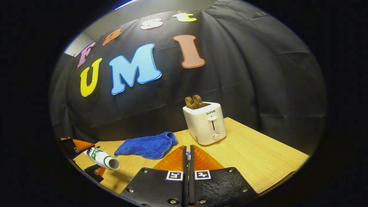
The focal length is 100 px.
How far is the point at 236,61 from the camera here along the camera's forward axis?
488 millimetres

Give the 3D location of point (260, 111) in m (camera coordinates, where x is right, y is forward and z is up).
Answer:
(0.473, 0.436, -0.054)

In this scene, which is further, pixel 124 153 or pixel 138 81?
pixel 138 81

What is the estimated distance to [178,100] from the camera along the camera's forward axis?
56.0cm

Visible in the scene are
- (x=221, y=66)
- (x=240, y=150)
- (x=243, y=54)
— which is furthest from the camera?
(x=221, y=66)

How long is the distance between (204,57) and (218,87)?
0.268m

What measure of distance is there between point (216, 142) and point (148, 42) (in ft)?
2.640

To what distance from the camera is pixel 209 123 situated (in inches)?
12.43

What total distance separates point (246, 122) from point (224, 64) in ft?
1.585

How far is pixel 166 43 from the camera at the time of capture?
20.56 inches

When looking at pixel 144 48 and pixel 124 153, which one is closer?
pixel 124 153

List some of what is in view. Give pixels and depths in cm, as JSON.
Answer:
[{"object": "toaster", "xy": [205, 123], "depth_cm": 31.5}, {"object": "blue cloth", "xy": [147, 145], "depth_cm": 38.1}]

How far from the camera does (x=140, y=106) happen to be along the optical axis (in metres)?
0.517

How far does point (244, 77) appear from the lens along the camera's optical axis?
1.568 ft

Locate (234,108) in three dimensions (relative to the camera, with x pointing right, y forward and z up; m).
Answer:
(0.353, 0.586, -0.035)

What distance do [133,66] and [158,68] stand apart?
0.173 m

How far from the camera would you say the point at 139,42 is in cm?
48.5

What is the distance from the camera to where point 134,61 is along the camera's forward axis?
0.487m
